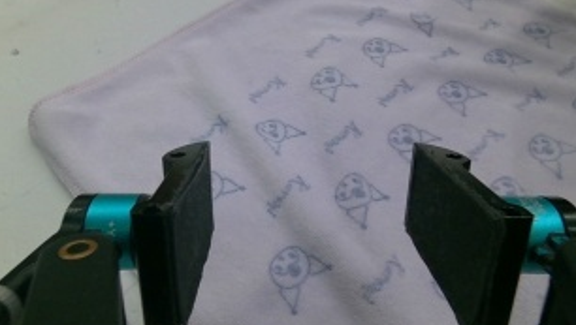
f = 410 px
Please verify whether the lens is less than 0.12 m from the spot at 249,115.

No

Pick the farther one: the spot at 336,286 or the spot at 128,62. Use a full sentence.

When the spot at 336,286 and the spot at 128,62 are compared by camera distance, the farther is the spot at 128,62.

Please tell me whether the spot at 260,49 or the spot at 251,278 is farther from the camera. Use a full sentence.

Of the spot at 260,49 and the spot at 251,278, the camera is farther from the spot at 260,49.

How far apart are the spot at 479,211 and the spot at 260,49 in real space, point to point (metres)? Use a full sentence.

As the crow flies, the spot at 479,211 to the spot at 260,49 is 0.225 m.

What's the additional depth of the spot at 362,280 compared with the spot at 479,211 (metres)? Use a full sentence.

Along the optical axis, the spot at 362,280 is offset behind the spot at 479,211 by 0.107 m.

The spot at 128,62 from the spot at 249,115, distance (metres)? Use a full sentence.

Between the spot at 128,62 and the spot at 249,115, the distance is 0.095 m.

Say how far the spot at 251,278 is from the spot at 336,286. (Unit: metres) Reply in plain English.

Straight-line distance, the spot at 251,278 to the spot at 336,286: 0.038 m.

